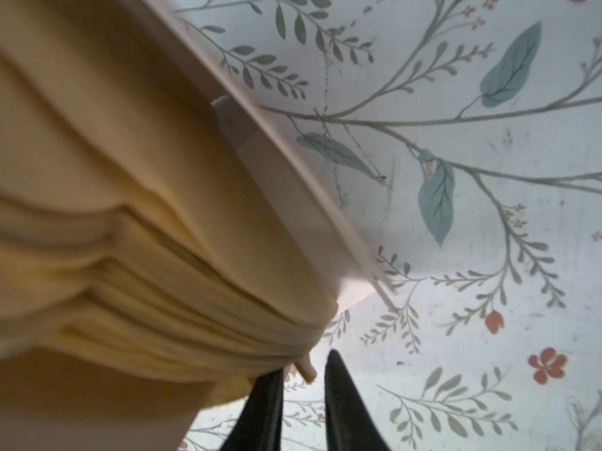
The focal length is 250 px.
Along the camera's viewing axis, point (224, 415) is 15.2 centimetres out.
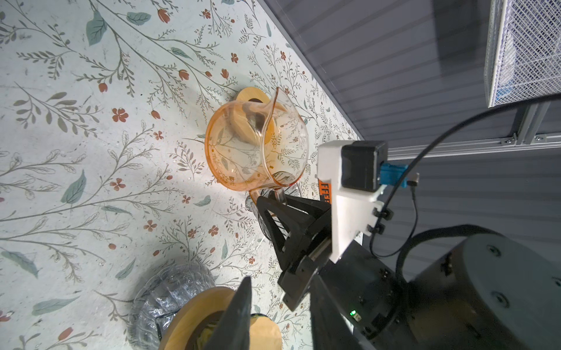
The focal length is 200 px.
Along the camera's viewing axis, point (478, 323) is 9.0 centimetres out.
